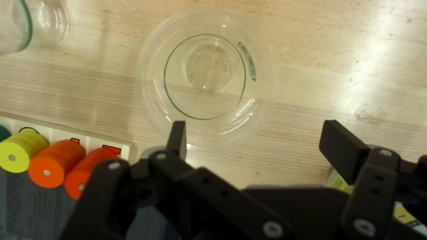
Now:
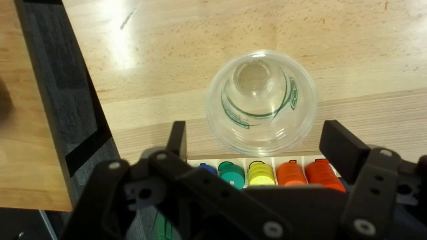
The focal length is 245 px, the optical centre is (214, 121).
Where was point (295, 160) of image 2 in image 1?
[77, 140]
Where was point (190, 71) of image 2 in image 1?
out of view
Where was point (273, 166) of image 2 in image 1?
[50, 140]
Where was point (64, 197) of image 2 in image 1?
out of view
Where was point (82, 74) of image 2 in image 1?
out of view
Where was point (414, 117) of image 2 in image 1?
[220, 125]
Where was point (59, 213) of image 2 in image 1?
out of view
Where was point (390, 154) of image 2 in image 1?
on the gripper
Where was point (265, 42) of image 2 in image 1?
out of view
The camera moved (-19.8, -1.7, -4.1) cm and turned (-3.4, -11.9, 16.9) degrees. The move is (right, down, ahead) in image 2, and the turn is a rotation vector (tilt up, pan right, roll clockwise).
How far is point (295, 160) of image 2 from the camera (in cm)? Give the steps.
Same point in image 1: (77, 140)
Lens distortion: small
With the camera's turn undone = (77, 140) rotated by (3.4, 11.9, -16.9) degrees = (146, 153)
Shift in x = 146 - 295 = -149 px
Pixels from centre = 146 - 214 = -68 px
Depth = (focal length * move right - pixels from centre * move ahead) / shift = (245 * (-19.8) - (-68) * (-4.1)) / (-149) = (-4851 - 278.8) / (-149) = -5129.8 / (-149) = 34.4 cm
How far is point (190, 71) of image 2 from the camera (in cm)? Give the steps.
Same point in image 1: out of view, so can't triangulate
Depth ~ 32.3 cm
